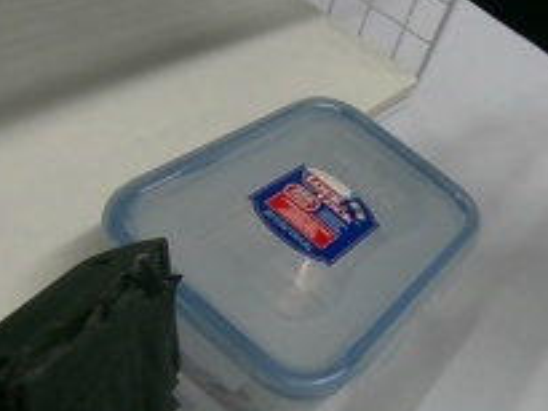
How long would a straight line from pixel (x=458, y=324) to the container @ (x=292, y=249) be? 10.7 centimeters
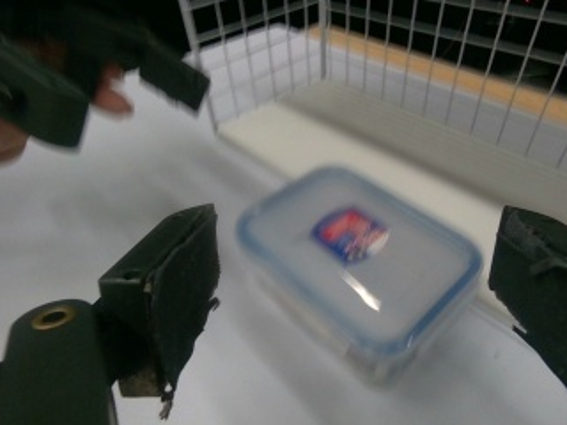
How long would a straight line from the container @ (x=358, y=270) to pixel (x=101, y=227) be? 21.8 centimeters
